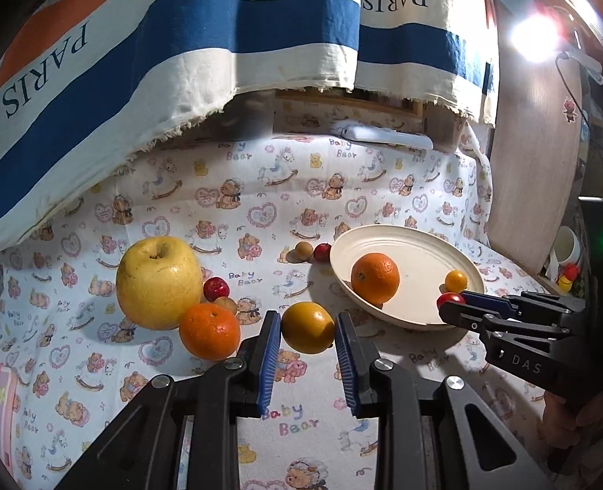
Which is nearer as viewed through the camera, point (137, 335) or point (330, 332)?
point (330, 332)

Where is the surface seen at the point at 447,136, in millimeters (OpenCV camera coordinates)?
(263, -200, 351)

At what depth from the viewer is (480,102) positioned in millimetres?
249

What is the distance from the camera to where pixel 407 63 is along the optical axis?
0.753 ft

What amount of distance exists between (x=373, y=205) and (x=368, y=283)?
0.537 feet

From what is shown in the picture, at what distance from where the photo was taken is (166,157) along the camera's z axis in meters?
0.219

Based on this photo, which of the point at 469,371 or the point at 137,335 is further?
the point at 137,335

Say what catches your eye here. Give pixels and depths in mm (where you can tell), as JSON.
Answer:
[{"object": "big yellow apple", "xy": [157, 282], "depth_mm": 166}, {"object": "wooden board", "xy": [534, 169]}, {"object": "pink case", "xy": [0, 410]}, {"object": "yellow-orange fruit", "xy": [308, 327], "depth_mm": 115}, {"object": "cream plate", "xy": [420, 248], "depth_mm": 322}, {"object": "striped cloth", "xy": [188, 51]}]

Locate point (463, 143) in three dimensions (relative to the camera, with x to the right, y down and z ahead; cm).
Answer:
(34.3, -22.0, 40.0)

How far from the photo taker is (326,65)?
178mm

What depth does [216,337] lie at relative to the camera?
0.159 m

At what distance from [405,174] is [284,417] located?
1.128 feet

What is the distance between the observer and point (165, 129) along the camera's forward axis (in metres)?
0.120

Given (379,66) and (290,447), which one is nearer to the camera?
(290,447)

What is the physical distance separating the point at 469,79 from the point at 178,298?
42.9 centimetres

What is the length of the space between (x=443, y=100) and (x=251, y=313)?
34.3cm

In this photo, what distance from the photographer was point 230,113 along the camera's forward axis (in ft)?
0.770

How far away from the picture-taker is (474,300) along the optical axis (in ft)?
0.547
